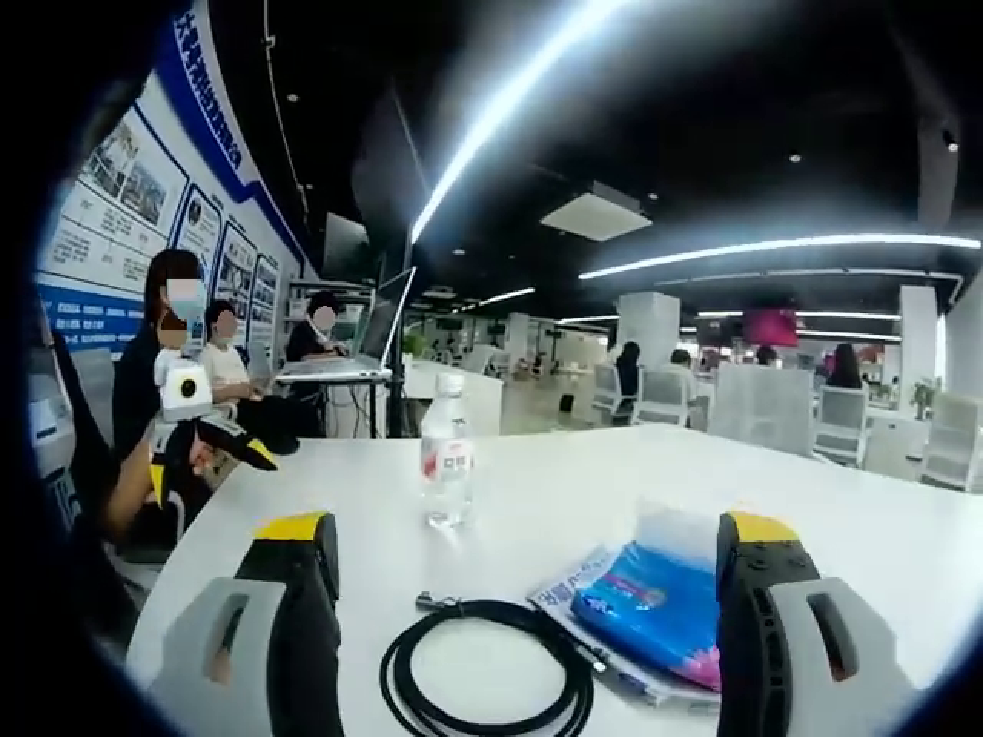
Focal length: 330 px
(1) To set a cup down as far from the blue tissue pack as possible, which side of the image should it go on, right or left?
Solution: left
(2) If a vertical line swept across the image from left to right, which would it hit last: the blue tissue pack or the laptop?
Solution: the blue tissue pack
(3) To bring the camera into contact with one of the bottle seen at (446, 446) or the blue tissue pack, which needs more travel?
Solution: the bottle
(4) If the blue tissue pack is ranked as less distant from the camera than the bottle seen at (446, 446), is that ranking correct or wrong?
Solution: correct
